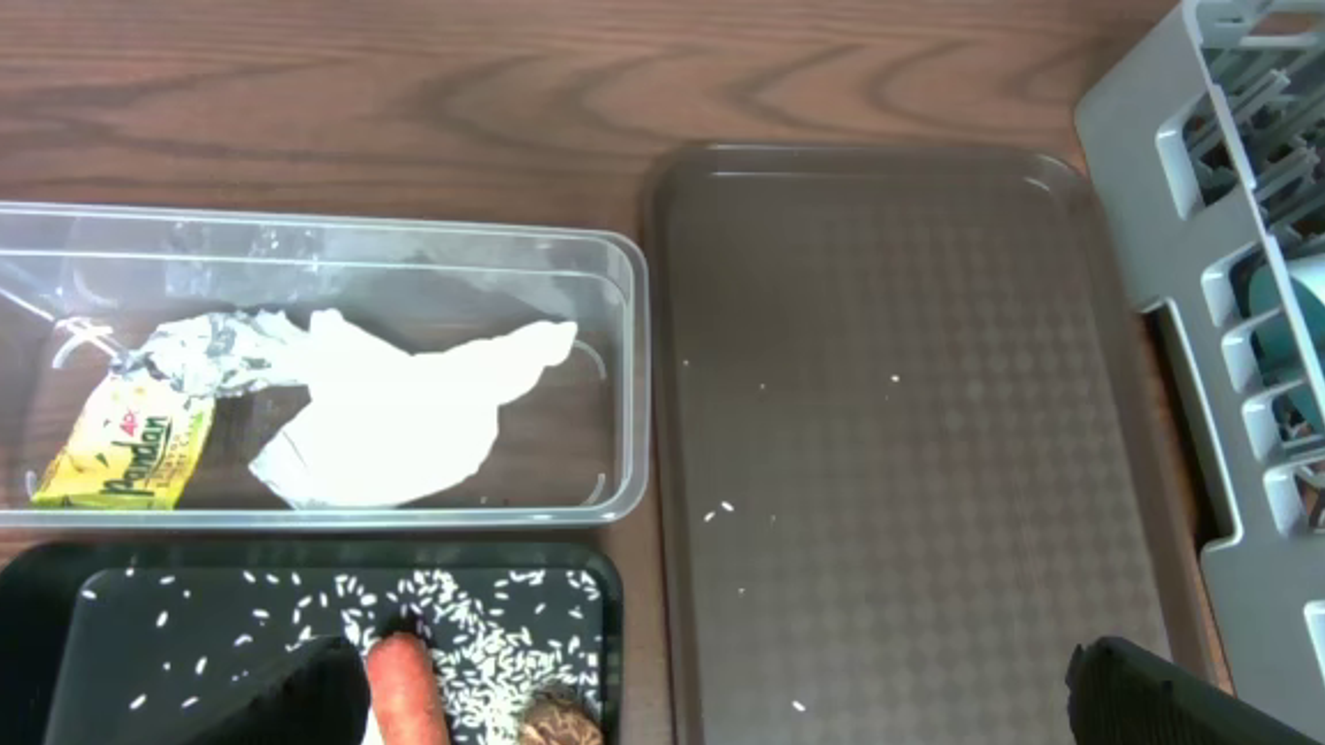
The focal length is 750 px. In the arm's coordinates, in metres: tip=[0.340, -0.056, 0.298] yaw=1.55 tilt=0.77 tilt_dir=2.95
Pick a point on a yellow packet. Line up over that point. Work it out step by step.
Yellow packet: at (123, 467)
Where the gripper would land: (625, 655)
Gap right in the picture: about -0.226 m
Gap up in the picture: about 0.077 m
Picture right, in the arm's axes = (cos(yaw), sin(yaw)) = (cos(1.55), sin(1.55)) = (0.021, 1.000)
Picture up, in the arm's axes = (-sin(yaw), cos(yaw)) = (-1.000, 0.021)
Move = gap right * picture right + gap up * picture up = -0.226 * (0.021, 1.000) + 0.077 * (-1.000, 0.021) = (-0.082, -0.224) m
Target = tip + move = (0.340, -0.056) + (-0.082, -0.224) = (0.258, -0.280) m
Distance to move = sqrt((-0.082)^2 + (-0.224)^2) = 0.239 m
Lined up to begin with (within 0.02 m)? 0.239 >= 0.02, so no
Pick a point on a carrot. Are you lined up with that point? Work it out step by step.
Carrot: at (399, 665)
Where the gripper would land: (625, 655)
Gap right in the picture: about -0.103 m
Gap up in the picture: about -0.005 m
Picture right, in the arm's axes = (cos(yaw), sin(yaw)) = (cos(1.55), sin(1.55)) = (0.021, 1.000)
Picture up, in the arm's axes = (-sin(yaw), cos(yaw)) = (-1.000, 0.021)
Move = gap right * picture right + gap up * picture up = -0.103 * (0.021, 1.000) + (-0.005) * (-1.000, 0.021) = (0.003, -0.103) m
Target = tip + move = (0.340, -0.056) + (0.003, -0.103) = (0.343, -0.159) m
Distance to move = sqrt(0.003^2 + (-0.103)^2) = 0.103 m
Lined up (within 0.02 m)? 0.103 >= 0.02, so no
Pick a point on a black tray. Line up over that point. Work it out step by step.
Black tray: at (102, 612)
Where the gripper would land: (625, 655)
Gap right in the picture: about -0.248 m
Gap up in the picture: about 0.017 m
Picture right, in the arm's axes = (cos(yaw), sin(yaw)) = (cos(1.55), sin(1.55)) = (0.021, 1.000)
Picture up, in the arm's axes = (-sin(yaw), cos(yaw)) = (-1.000, 0.021)
Move = gap right * picture right + gap up * picture up = -0.248 * (0.021, 1.000) + 0.017 * (-1.000, 0.021) = (-0.022, -0.248) m
Target = tip + move = (0.340, -0.056) + (-0.022, -0.248) = (0.318, -0.304) m
Distance to move = sqrt((-0.022)^2 + (-0.248)^2) = 0.249 m
Lined up to begin with (within 0.02 m)? 0.249 >= 0.02, so no
